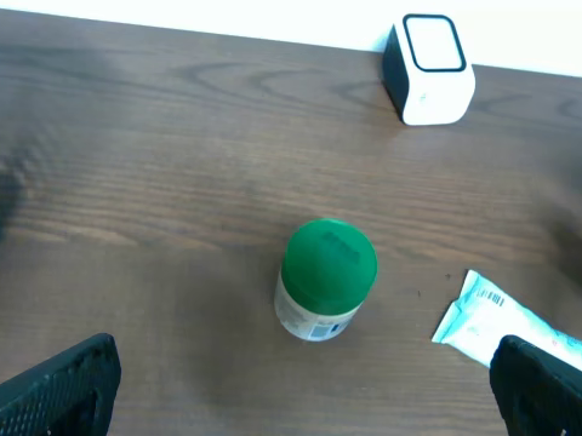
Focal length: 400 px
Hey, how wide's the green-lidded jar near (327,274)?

5.9 centimetres or so.

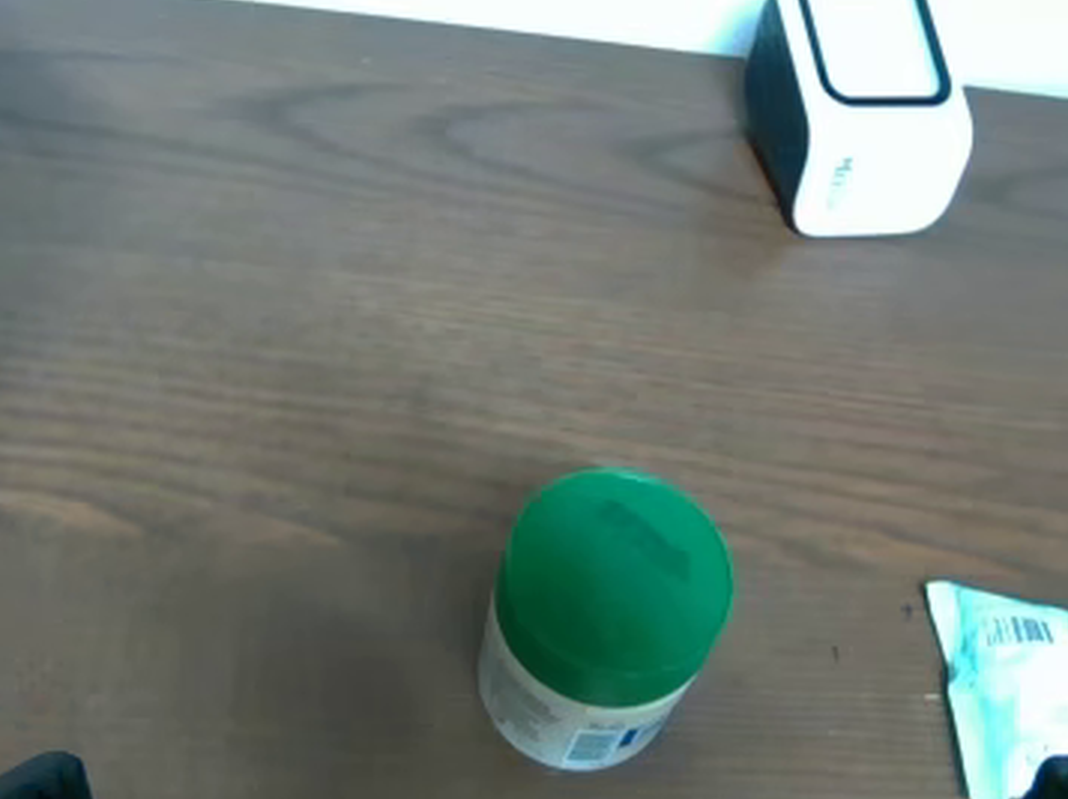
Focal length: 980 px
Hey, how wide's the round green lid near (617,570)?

6.2 centimetres or so.

